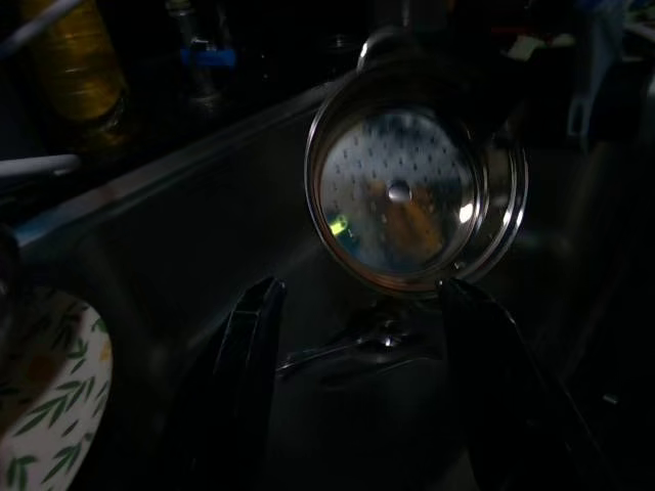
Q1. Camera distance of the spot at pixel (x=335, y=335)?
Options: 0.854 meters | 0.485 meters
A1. 0.485 meters

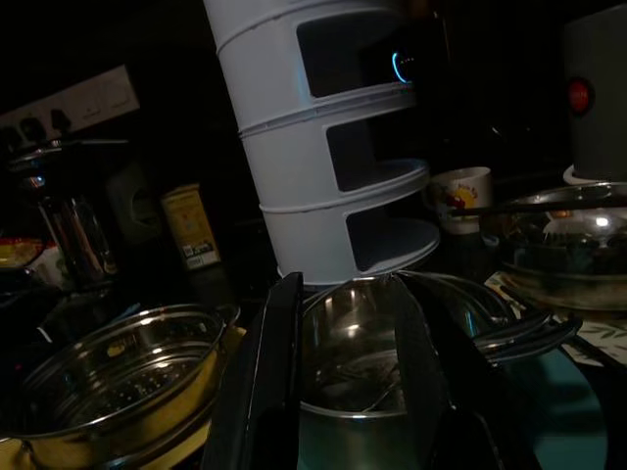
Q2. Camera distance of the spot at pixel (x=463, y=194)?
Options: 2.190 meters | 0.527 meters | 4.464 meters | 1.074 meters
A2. 0.527 meters

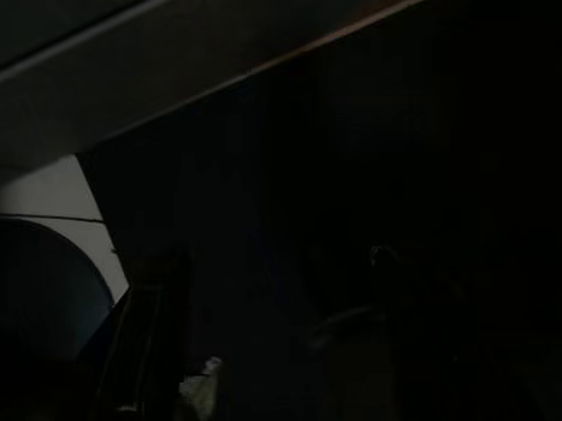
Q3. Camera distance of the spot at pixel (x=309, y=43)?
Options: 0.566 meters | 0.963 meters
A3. 0.566 meters

